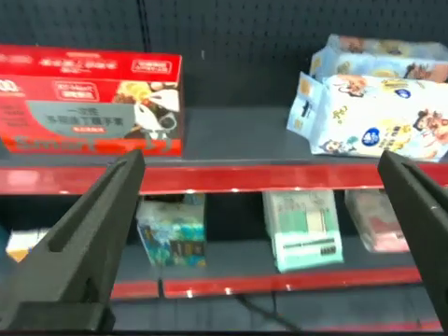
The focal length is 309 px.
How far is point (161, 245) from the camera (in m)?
0.654
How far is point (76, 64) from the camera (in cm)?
35.9
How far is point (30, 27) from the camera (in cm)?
55.5
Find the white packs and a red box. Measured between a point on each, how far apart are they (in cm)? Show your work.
White packs: at (381, 111), depth ≈ 40.9 cm
Red box: at (73, 98), depth ≈ 36.1 cm
Gap across the image ≈ 38.4 cm
Depth gap = 40.9 − 36.1 = 4.8 cm
Total distance = √(gap across the image² + depth gap²) = √(38.4² + 4.8²) = 38.7 cm
